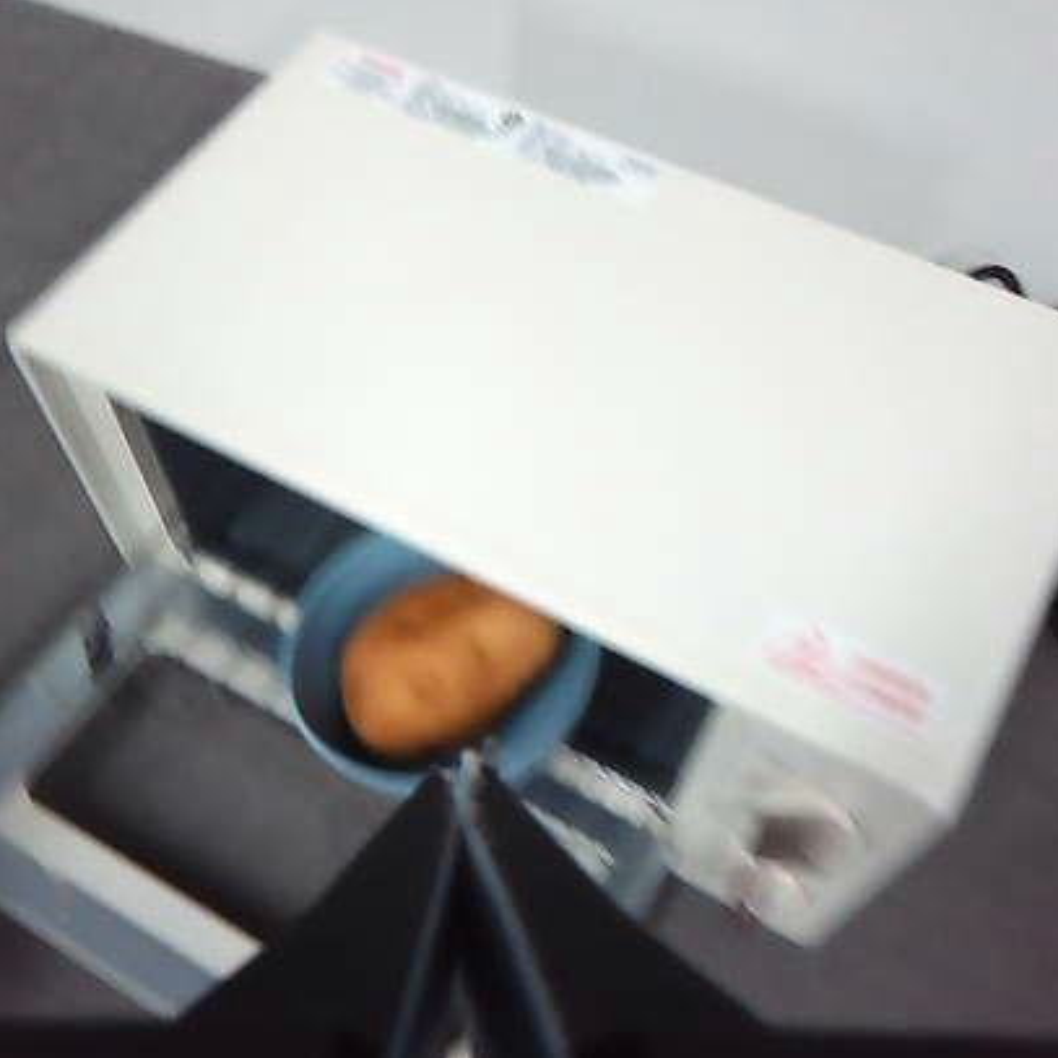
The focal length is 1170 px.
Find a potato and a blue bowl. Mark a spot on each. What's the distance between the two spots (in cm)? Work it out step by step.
Potato: at (445, 653), depth: about 43.4 cm
Blue bowl: at (373, 567), depth: about 46.2 cm
Offset in the image plane: about 4.3 cm
Depth offset = 46.2 - 43.4 = 2.8 cm
Straight-line distance = sqrt(offset in the image plane^2 + depth offset^2) = sqrt(4.3^2 + 2.8^2) = 5.1 cm
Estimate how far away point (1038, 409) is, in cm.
40.4
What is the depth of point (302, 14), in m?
0.746
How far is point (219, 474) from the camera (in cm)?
51.6
